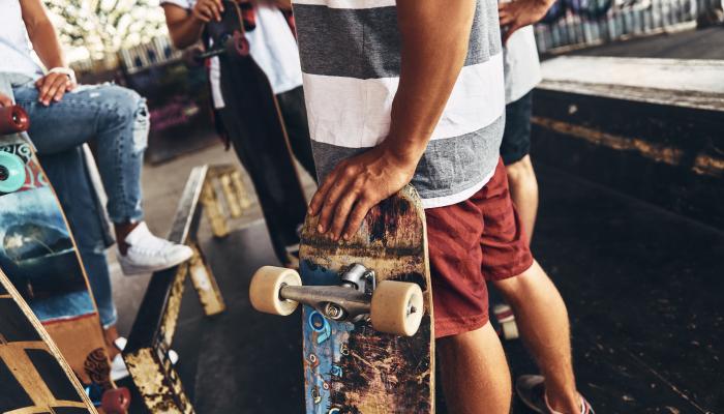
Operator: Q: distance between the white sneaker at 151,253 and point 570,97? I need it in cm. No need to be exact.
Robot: ~161 centimeters
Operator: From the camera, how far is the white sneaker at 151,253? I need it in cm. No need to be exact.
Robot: ~160 centimeters
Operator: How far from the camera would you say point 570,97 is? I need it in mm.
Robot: ~2357 millimeters
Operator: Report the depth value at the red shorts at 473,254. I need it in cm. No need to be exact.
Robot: ~103 centimeters
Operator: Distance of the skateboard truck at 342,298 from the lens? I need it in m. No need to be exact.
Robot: ~0.92 meters
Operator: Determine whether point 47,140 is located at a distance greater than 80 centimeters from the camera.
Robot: yes
